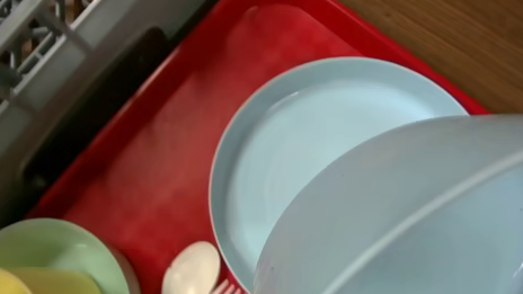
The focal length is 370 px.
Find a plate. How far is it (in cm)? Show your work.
Position in the image: (342, 98)
Opposite edges: (213, 224), (404, 67)
Size in the image = √((404 - 213)² + (224 - 67)²) = 247 px
True size ≈ 16.7 cm
Distance = focal length × true size / size in the image = 370 × 16.7 / 247 = 25.0 cm
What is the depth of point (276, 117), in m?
0.263
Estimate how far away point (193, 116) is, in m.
0.274
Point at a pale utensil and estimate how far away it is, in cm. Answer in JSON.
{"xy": [192, 272], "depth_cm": 25.1}
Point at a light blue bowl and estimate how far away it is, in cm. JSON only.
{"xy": [435, 281], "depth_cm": 13.1}
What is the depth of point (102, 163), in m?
0.273
